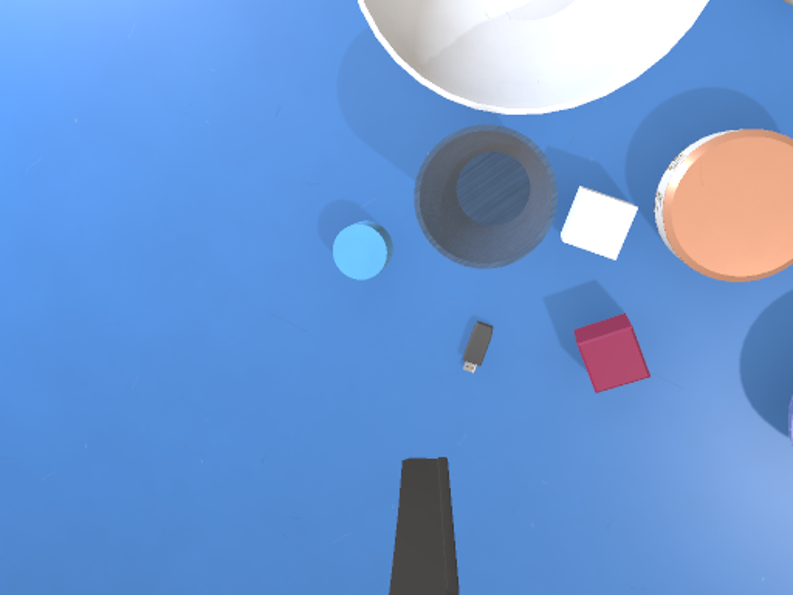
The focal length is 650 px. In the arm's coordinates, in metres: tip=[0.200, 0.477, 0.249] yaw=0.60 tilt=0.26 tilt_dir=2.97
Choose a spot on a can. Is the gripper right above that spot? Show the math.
Can: pixel (730, 205)
Going straight down, the gripper lands at: (571, 243)
Offset right in the image ≈ 0.082 m
Offset up in the image ≈ 0.029 m
Image right, in the arm's axes = (cos(yaw), sin(yaw)) = (cos(0.60), sin(0.60)) = (0.825, 0.565)
Image up, in the arm's axes = (-sin(yaw), cos(yaw)) = (-0.565, 0.825)
Move = offset right * image right + offset up * image up = 0.082 * (0.825, 0.565) + 0.029 * (-0.565, 0.825) = (0.051, 0.070) m
Goal = tip + move = (0.200, 0.477) + (0.051, 0.070) = (0.251, 0.547) m
Distance to move = sqrt(0.051^2 + 0.070^2) = 0.087 m
Lined up (within 0.02 m)? 0.087 >= 0.02, so no
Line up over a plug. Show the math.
Plug: pixel (477, 346)
Going straight down, the gripper lands at: (571, 243)
Offset right in the image ≈ -0.058 m
Offset up in the image ≈ -0.071 m
Image right, in the arm's axes = (cos(yaw), sin(yaw)) = (cos(0.60), sin(0.60)) = (0.825, 0.565)
Image up, in the arm's axes = (-sin(yaw), cos(yaw)) = (-0.565, 0.825)
Move = offset right * image right + offset up * image up = -0.058 * (0.825, 0.565) + (-0.071) * (-0.565, 0.825) = (-0.008, -0.091) m
Goal = tip + move = (0.200, 0.477) + (-0.008, -0.091) = (0.192, 0.386) m
Distance to move = sqrt((-0.008)^2 + (-0.091)^2) = 0.091 m
Already lined up (within 0.02 m)? 0.091 >= 0.02, so no
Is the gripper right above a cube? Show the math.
Cube: pixel (598, 222)
Going straight down, the gripper lands at: (571, 243)
Offset right in the image ≈ 0.012 m
Offset up in the image ≈ 0.017 m
Image right, in the arm's axes = (cos(yaw), sin(yaw)) = (cos(0.60), sin(0.60)) = (0.825, 0.565)
Image up, in the arm's axes = (-sin(yaw), cos(yaw)) = (-0.565, 0.825)
Move = offset right * image right + offset up * image up = 0.012 * (0.825, 0.565) + 0.017 * (-0.565, 0.825) = (0.000, 0.021) m
Goal = tip + move = (0.200, 0.477) + (0.000, 0.021) = (0.200, 0.498) m
Distance to move = sqrt(0.000^2 + 0.021^2) = 0.021 m
Lined up (within 0.02 m)? 0.021 >= 0.02, so no
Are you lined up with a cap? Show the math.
Cap: pixel (363, 250)
Going straight down, the gripper lands at: (571, 243)
Offset right in the image ≈ -0.133 m
Offset up in the image ≈ -0.006 m
Image right, in the arm's axes = (cos(yaw), sin(yaw)) = (cos(0.60), sin(0.60)) = (0.825, 0.565)
Image up, in the arm's axes = (-sin(yaw), cos(yaw)) = (-0.565, 0.825)
Move = offset right * image right + offset up * image up = -0.133 * (0.825, 0.565) + (-0.006) * (-0.565, 0.825) = (-0.106, -0.080) m
Goal = tip + move = (0.200, 0.477) + (-0.106, -0.080) = (0.094, 0.397) m
Distance to move = sqrt((-0.106)^2 + (-0.080)^2) = 0.133 m
Lined up (within 0.02 m)? 0.133 >= 0.02, so no
